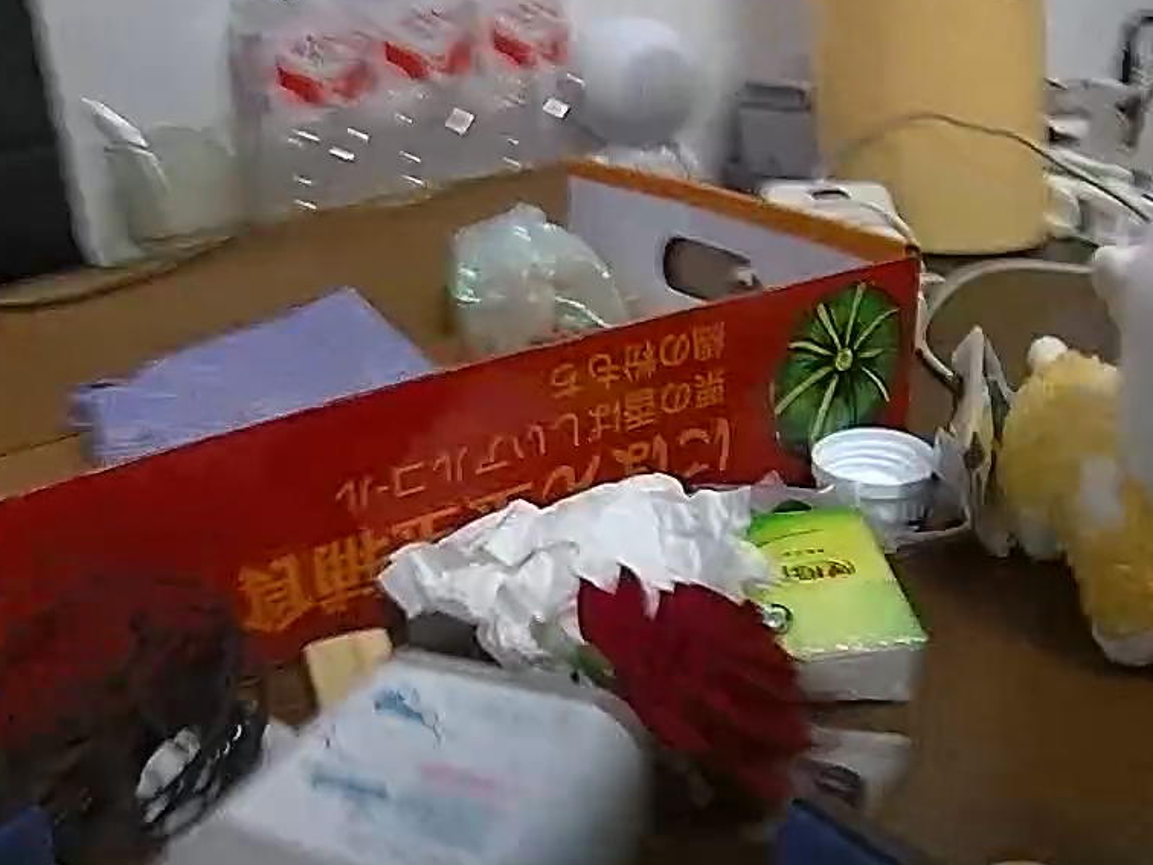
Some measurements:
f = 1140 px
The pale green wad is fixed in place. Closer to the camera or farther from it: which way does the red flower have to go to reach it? farther
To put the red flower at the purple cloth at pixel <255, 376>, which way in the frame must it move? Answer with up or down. up
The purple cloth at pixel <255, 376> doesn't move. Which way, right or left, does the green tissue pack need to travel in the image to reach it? left
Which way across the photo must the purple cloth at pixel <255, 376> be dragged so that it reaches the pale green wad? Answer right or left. right
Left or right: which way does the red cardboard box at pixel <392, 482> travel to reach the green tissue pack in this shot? right
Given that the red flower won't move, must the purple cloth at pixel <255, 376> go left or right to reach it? right
